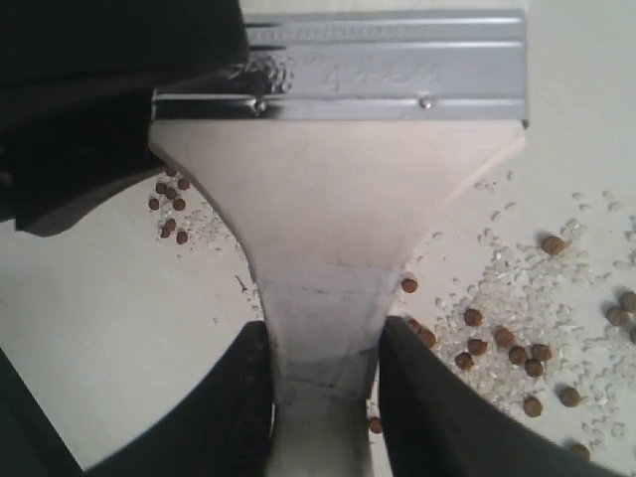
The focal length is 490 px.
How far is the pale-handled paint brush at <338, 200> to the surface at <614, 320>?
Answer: About 16.3 cm
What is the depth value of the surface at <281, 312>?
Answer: About 9.5 cm
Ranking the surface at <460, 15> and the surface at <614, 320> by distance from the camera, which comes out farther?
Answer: The surface at <614, 320>
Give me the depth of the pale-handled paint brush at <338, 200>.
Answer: About 9.2 cm
